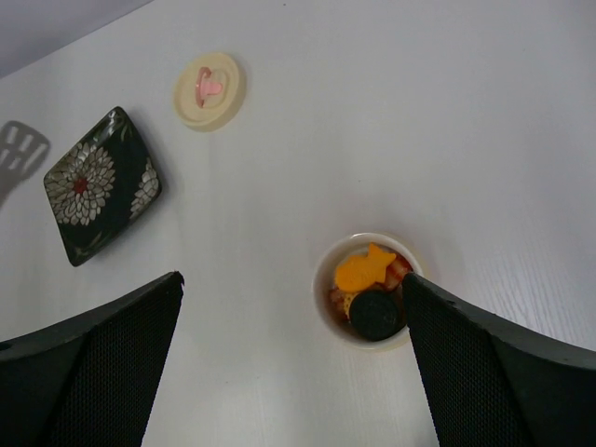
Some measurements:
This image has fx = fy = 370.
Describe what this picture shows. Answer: Two dark gripper fingers reach over a pale table with a round bowl of colourful items, a dark square dish with a flower pattern, a round cream object with a pink piece on it, and part of a grey slotted utensil at the left edge.
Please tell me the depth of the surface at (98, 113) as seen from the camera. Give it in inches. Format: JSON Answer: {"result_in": 24.2}
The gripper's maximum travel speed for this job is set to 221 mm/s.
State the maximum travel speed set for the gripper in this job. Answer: The maximum travel speed is set to 221 mm/s.
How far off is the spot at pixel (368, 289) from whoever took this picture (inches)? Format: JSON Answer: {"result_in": 13.7}
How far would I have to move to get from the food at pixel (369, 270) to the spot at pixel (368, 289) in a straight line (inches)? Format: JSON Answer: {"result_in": 0.7}
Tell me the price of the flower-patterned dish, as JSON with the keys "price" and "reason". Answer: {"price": null, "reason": "The price of the dish can't be told from the photo."}
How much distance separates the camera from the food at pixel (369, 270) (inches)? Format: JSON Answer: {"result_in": 13.8}
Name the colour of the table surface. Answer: The table surface is white or pale grey.
